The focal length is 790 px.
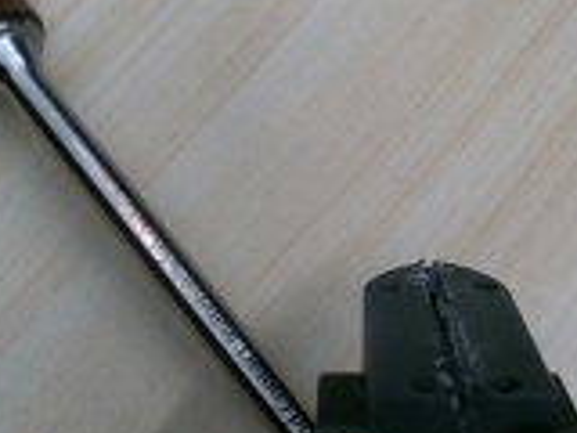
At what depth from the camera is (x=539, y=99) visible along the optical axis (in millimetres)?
147

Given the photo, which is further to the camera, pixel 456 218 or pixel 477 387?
pixel 456 218

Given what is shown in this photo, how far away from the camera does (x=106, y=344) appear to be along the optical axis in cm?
12.7

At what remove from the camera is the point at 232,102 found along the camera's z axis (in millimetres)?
144

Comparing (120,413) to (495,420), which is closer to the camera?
(495,420)

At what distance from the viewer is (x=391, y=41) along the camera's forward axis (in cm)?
15.0

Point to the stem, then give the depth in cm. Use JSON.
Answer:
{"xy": [138, 236], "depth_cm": 12.2}

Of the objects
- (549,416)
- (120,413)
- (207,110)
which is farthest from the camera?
(207,110)

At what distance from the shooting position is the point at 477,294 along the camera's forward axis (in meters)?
0.094

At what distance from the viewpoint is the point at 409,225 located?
0.448ft

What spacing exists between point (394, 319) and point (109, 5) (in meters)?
0.090

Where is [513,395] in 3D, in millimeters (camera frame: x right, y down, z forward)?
(22, 18, 75)

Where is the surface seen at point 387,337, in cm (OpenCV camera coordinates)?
(1.1, 1.4, 8.6)

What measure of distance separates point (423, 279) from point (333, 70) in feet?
0.198

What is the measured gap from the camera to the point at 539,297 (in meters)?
0.133

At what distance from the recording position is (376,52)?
0.490 ft

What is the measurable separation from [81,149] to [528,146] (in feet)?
0.257
